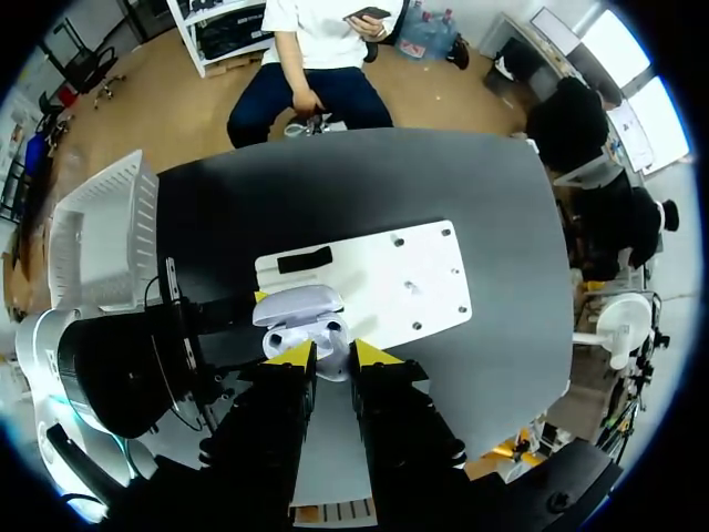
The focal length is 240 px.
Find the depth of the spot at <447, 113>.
Approximately 125.3 centimetres.
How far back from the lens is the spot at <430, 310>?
Approximately 31.7 centimetres.
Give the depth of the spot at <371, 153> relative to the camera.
Approximately 34.9 centimetres.
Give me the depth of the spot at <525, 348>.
Approximately 33.2 centimetres.
